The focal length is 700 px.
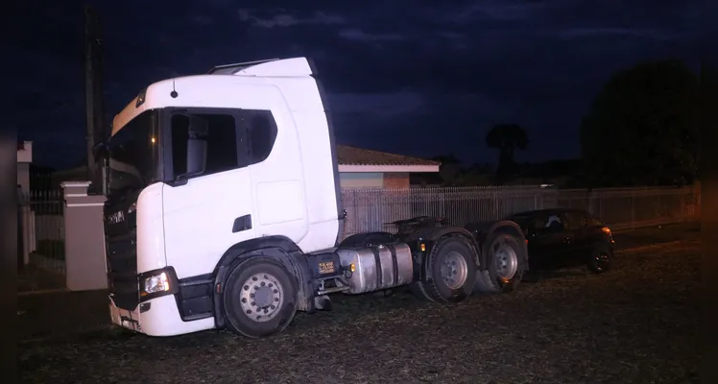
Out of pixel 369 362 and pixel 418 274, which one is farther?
pixel 418 274

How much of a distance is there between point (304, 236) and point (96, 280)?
22.9 ft

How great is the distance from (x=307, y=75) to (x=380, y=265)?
3322mm

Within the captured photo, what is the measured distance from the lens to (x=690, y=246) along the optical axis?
23.3 m

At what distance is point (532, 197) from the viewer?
83.8 ft

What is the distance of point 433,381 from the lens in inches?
302

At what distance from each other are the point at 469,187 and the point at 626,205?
1159 cm

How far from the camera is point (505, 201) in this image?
24.5 metres

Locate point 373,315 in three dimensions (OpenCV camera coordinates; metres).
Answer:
(0.25, 2.10, 12.00)

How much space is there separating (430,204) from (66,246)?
10978mm

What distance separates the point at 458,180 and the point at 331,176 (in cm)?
3339

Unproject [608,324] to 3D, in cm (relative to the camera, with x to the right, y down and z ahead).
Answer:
(368, 196, 1039)

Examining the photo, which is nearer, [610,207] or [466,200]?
[466,200]

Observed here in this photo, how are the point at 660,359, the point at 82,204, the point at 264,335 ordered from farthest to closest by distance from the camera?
1. the point at 82,204
2. the point at 264,335
3. the point at 660,359

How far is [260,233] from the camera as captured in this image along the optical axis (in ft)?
32.9

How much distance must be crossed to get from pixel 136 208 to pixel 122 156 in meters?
1.25

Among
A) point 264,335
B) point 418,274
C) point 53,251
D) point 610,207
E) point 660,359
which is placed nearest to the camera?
point 660,359

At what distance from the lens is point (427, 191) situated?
21781 mm

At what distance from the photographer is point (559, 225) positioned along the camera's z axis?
15.7 metres

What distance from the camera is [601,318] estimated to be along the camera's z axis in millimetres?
10906

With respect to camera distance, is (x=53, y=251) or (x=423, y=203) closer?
(x=53, y=251)

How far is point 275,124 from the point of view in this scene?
1037 cm

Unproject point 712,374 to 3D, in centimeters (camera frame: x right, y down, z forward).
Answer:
(239, 123, 475)
